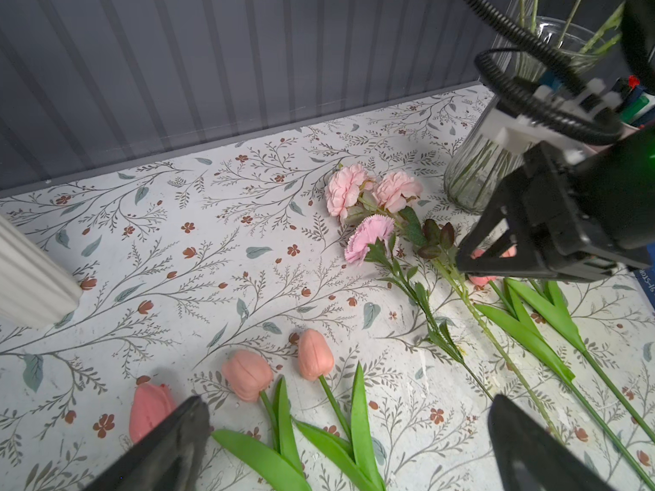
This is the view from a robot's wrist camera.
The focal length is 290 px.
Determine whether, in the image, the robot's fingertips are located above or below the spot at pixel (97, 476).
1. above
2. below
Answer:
1
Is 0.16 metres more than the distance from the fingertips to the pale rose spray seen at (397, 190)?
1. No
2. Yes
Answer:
1
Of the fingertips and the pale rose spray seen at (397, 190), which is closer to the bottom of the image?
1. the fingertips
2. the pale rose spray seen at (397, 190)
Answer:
1
